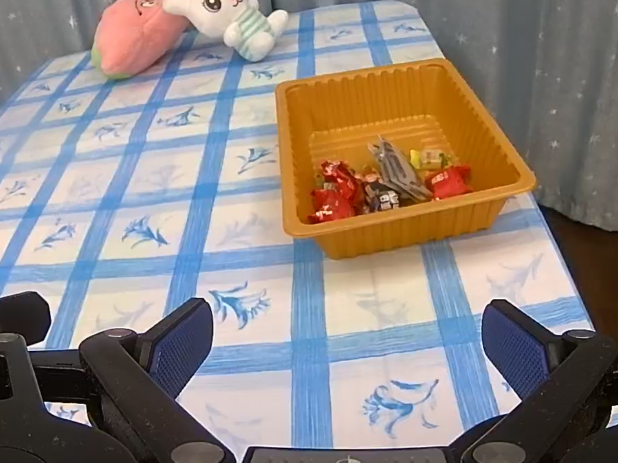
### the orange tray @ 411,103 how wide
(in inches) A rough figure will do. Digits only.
8

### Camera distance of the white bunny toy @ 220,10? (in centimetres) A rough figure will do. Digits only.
74

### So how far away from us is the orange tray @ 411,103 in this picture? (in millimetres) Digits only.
622

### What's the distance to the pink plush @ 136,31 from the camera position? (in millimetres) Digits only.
762

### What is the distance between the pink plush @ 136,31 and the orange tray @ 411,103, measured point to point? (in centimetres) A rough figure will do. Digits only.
47

